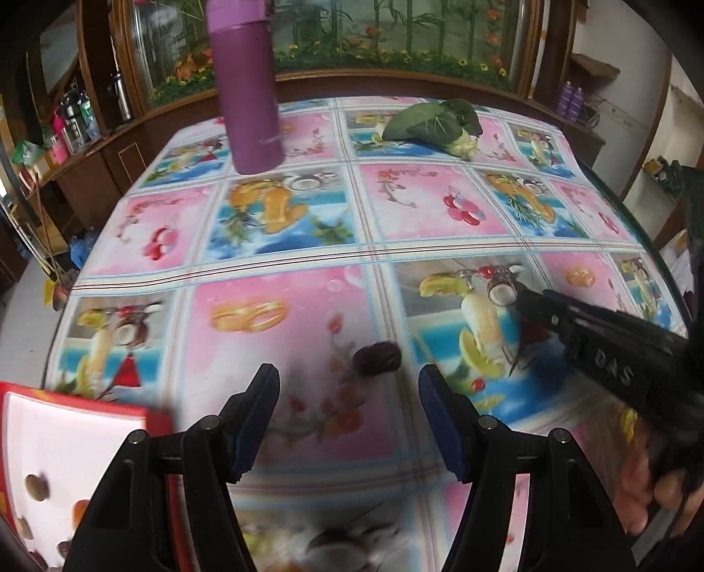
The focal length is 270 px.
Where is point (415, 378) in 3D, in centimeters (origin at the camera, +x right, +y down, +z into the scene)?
(3.7, 4.6, 14.6)

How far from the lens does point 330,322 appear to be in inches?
6.52

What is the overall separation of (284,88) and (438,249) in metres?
1.05

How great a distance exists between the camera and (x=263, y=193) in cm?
24.5

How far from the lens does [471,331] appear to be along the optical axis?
16.2 centimetres

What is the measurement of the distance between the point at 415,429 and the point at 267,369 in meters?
0.08

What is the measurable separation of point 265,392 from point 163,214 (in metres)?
0.25

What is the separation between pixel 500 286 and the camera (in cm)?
18.2

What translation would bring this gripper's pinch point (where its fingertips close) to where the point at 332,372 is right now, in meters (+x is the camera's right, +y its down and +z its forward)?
(-0.009, 0.007, 0.018)

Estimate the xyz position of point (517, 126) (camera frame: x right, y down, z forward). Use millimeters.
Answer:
(302, -309, 346)

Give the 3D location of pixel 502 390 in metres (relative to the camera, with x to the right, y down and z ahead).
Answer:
(0.092, 0.056, 0.139)

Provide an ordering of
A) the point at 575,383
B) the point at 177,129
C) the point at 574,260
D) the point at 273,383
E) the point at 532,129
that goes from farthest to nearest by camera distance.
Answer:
the point at 177,129 → the point at 532,129 → the point at 574,260 → the point at 575,383 → the point at 273,383

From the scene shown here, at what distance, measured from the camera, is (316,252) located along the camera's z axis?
0.649ft

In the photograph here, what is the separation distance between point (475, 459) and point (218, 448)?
0.255 feet

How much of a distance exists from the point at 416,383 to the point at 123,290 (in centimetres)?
24.3

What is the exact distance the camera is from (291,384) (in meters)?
0.14

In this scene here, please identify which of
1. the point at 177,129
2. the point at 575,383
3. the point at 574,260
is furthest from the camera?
the point at 177,129

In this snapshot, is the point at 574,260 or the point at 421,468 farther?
the point at 574,260

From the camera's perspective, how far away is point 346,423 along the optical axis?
0.434 feet

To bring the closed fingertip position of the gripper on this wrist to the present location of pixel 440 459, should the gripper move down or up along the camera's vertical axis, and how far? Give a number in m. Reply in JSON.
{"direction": "down", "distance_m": 0.050}

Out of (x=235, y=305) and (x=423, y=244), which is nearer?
(x=235, y=305)

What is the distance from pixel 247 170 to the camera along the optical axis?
0.870 feet

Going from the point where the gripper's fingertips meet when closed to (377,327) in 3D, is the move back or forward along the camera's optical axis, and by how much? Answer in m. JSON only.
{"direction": "forward", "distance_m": 0.034}

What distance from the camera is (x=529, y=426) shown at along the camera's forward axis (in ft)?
0.41

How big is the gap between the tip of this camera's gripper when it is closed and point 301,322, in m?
0.05

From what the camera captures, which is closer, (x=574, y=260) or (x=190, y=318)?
(x=190, y=318)

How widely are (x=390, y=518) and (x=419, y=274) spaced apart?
156 mm
